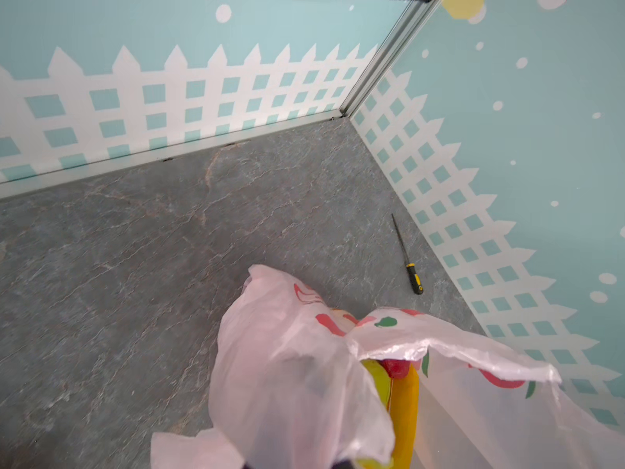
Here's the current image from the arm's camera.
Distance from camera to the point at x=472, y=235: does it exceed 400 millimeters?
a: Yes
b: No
a

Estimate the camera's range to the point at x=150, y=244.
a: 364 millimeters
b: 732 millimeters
a

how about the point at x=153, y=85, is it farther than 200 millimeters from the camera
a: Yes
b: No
a

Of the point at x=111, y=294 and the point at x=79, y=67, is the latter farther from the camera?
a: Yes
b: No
b

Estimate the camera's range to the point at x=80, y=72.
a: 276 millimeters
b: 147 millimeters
a

